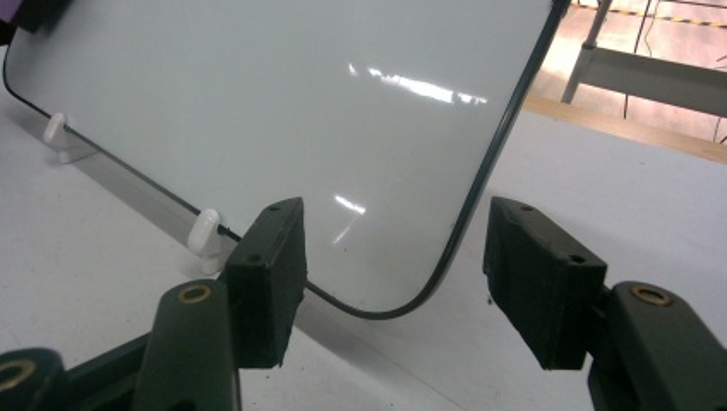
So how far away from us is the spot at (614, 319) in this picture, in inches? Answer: 2.5 in
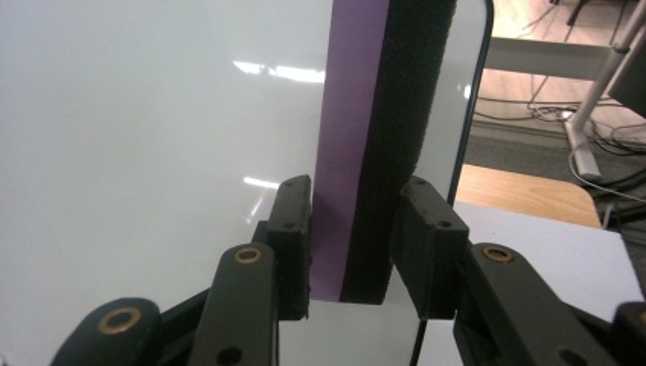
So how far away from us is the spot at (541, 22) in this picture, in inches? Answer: 87.2 in
